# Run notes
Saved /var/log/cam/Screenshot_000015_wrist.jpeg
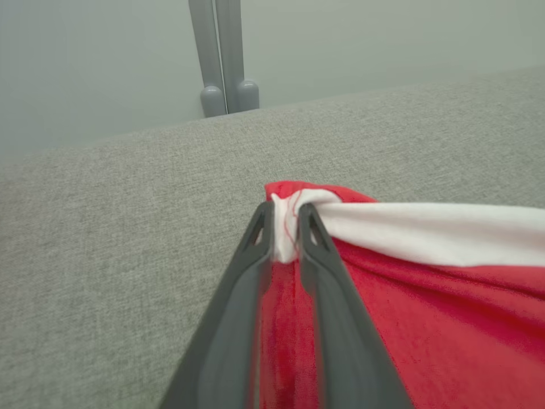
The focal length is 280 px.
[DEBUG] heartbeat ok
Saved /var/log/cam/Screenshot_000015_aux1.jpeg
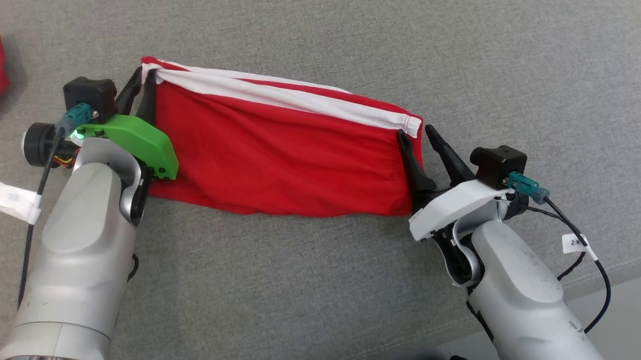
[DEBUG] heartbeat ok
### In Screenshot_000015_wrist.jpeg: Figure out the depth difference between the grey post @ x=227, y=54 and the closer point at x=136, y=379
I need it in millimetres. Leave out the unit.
347

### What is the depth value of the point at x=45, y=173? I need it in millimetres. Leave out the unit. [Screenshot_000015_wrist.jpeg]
172

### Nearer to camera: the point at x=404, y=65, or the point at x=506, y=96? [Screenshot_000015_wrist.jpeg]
point at x=506, y=96

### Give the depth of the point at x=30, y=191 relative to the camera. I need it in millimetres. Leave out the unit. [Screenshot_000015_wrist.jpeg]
160

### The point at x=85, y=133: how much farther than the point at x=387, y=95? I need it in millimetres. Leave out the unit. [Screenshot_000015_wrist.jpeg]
230

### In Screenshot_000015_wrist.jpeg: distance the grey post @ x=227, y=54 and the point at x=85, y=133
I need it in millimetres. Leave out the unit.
281

